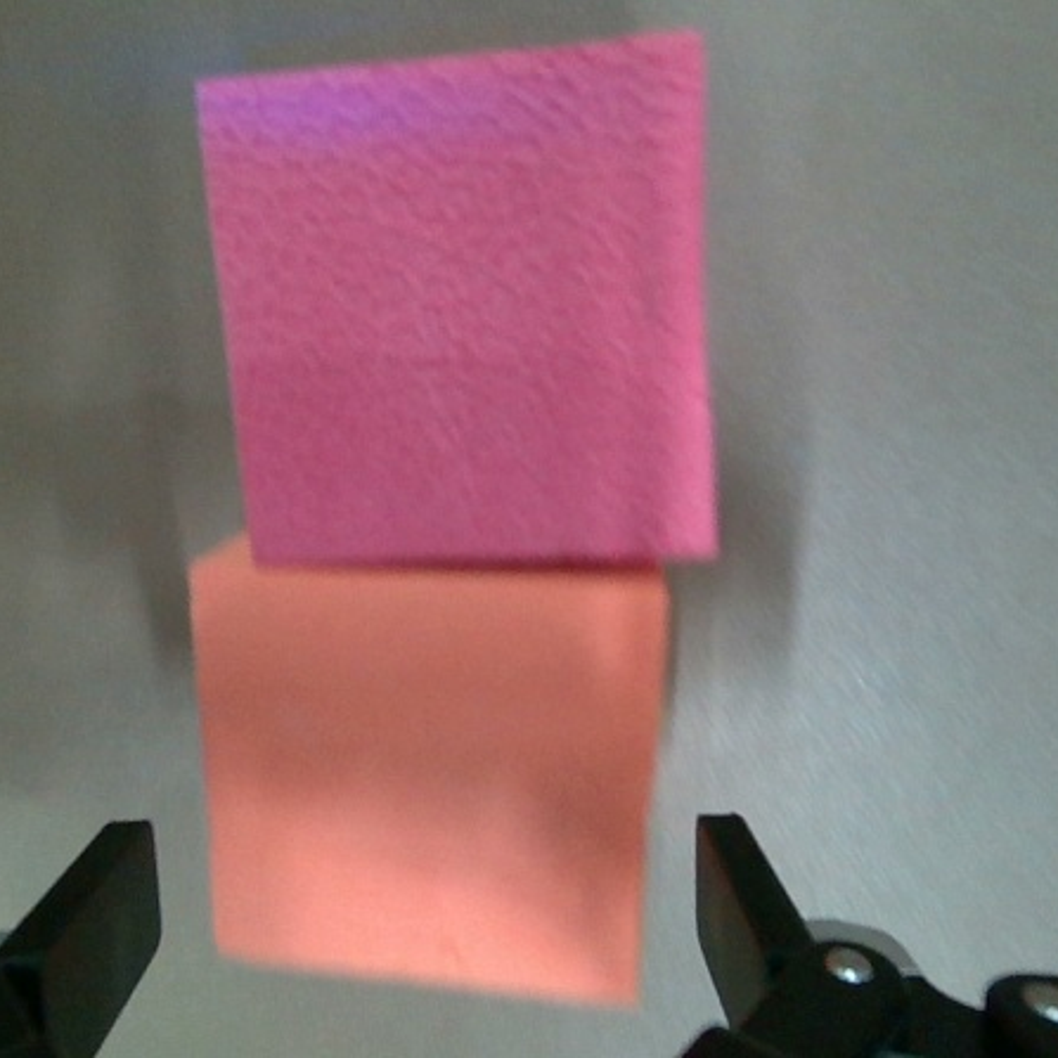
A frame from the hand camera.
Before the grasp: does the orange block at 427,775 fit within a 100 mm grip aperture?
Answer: yes
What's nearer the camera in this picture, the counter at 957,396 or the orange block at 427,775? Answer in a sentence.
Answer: Of the counter at 957,396 and the orange block at 427,775, the lower depth value goes to the orange block.
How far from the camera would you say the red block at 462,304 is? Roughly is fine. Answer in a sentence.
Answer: The range from the camera to the red block at 462,304 is 112 mm.
